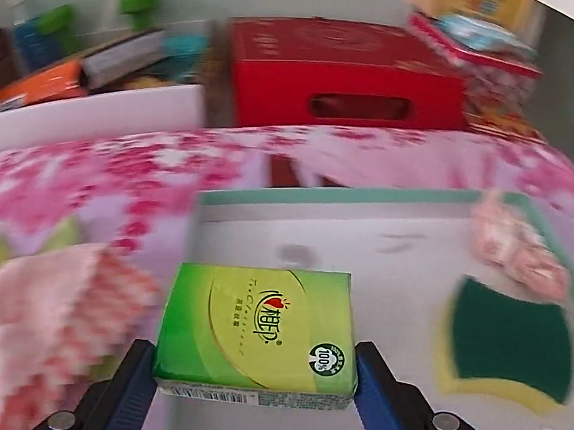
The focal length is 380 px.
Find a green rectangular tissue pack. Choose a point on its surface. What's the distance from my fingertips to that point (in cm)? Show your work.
Where the fingertips would meet: pixel (252, 352), depth ≈ 12.9 cm
Green rectangular tissue pack: pixel (254, 336), depth ≈ 11.5 cm
Ahead = object depth - fingertip depth = 11.5 - 12.9 = -1.4 cm
Right of the fingertips ≈ 0.1 cm
Down from the fingertips ≈ -0.9 cm
Total distance = √(ahead² + right² + down²) = √((-1.4)² + 0.1² + (-0.9)²) = 1.7 cm
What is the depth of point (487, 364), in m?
0.179
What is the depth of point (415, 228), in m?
0.291
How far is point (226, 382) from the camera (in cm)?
10.6
